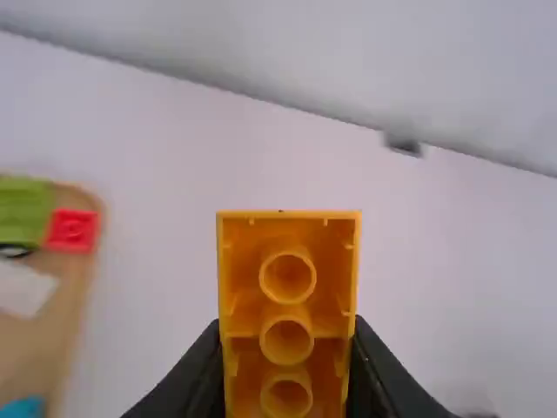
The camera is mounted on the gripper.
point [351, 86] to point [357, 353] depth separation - 0.374 m.
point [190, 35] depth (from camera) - 0.382 m.
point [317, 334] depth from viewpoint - 0.079 m.
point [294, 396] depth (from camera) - 0.086 m.
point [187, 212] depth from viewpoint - 0.342 m.
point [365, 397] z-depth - 0.072 m.
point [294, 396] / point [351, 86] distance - 0.430 m.
